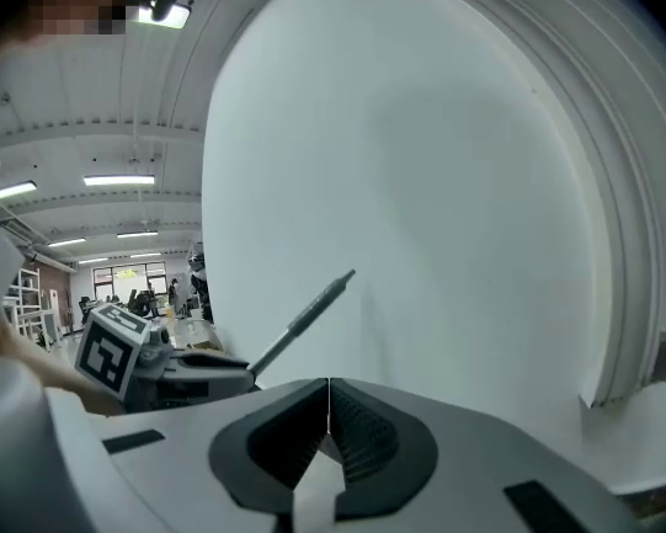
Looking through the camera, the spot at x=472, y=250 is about 18.7 centimetres away.
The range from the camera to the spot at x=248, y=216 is 57.7 centimetres.
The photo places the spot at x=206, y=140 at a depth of 109.7 centimetres.
